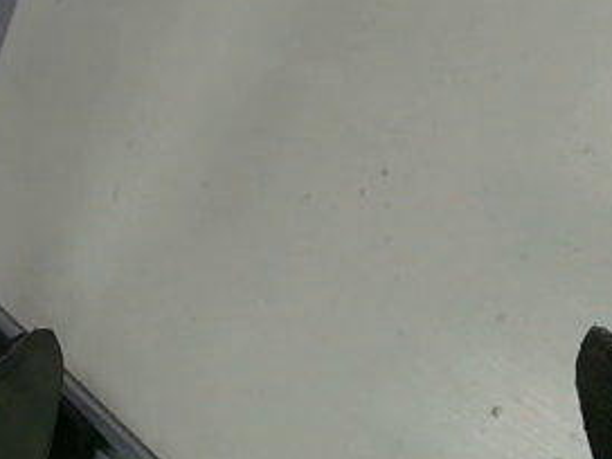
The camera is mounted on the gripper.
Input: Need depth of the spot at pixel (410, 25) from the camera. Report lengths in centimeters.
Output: 41.2 centimeters.
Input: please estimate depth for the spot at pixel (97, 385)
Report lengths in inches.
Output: 21.4 inches.
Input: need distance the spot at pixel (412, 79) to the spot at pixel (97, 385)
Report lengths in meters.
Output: 0.279 meters.
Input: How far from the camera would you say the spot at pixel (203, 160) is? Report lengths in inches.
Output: 20.2 inches.
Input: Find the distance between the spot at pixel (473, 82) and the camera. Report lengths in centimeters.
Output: 37.8 centimeters.
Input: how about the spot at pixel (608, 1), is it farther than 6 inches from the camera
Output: Yes.
